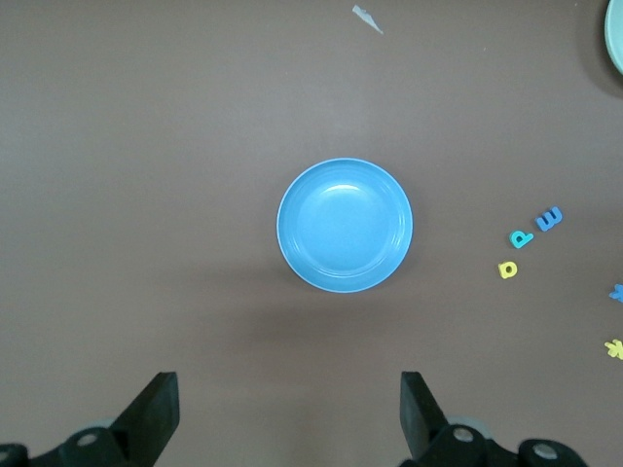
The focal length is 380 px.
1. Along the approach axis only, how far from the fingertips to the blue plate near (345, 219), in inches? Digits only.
16.0
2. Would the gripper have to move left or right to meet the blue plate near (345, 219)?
right
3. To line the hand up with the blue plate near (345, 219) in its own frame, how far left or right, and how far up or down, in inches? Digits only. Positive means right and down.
(2.2, -2.1)
